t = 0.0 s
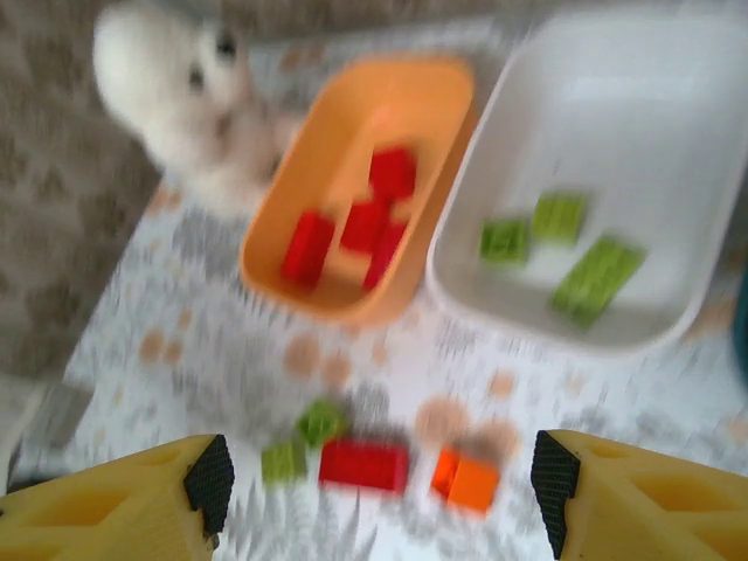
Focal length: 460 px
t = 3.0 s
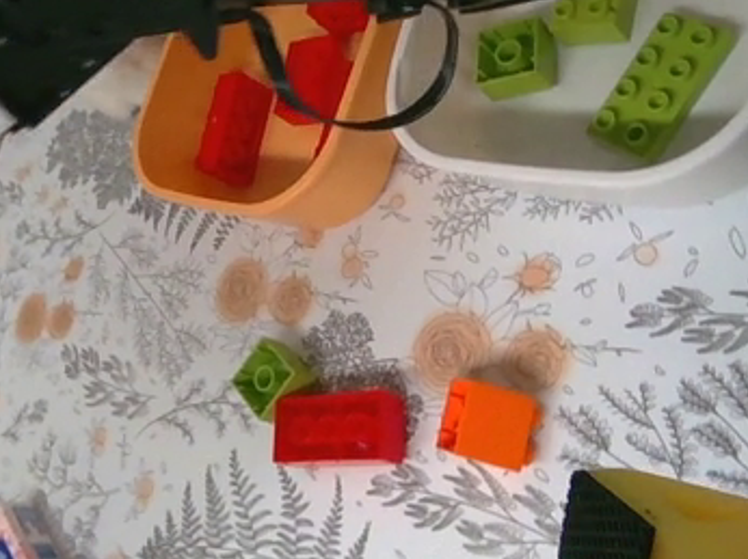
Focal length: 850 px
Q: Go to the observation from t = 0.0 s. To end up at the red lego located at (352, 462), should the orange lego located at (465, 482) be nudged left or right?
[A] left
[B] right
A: [A]
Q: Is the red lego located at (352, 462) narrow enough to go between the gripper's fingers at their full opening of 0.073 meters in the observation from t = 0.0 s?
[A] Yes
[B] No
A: [A]
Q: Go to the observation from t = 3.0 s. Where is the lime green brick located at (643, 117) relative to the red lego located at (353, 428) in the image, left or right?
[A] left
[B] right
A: [B]
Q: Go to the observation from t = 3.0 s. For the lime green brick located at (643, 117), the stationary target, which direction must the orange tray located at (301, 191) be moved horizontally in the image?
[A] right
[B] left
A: [A]
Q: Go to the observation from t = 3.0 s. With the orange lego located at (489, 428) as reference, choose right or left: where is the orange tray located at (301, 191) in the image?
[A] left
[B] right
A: [A]
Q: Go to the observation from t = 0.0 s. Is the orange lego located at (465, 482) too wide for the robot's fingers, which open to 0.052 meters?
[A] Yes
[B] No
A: [B]
